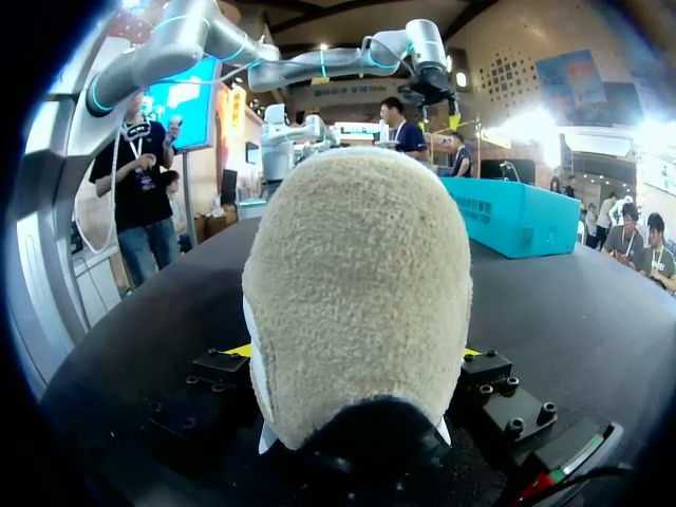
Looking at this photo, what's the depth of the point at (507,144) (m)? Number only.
4.04
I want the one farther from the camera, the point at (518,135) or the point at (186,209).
point at (518,135)
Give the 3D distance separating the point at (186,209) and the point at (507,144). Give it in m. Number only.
6.34
